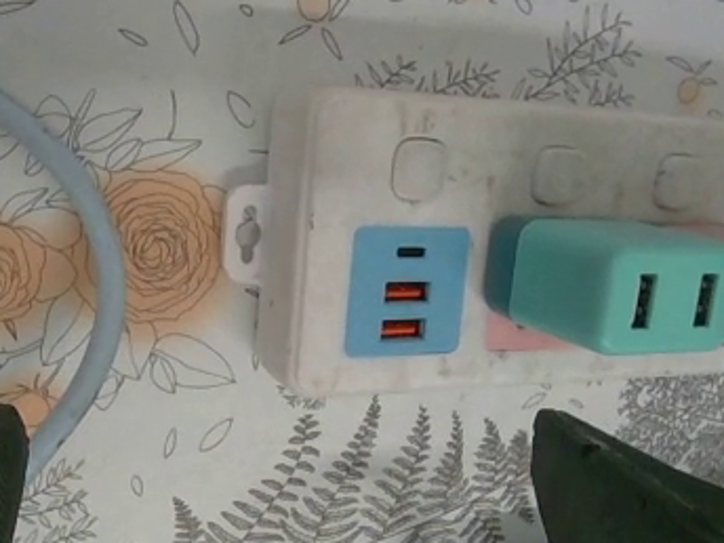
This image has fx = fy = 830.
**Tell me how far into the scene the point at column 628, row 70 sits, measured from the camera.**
27.0 cm

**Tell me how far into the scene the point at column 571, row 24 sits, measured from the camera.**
25.7 cm

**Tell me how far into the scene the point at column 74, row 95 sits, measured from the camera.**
19.8 cm

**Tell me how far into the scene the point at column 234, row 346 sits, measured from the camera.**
23.0 cm

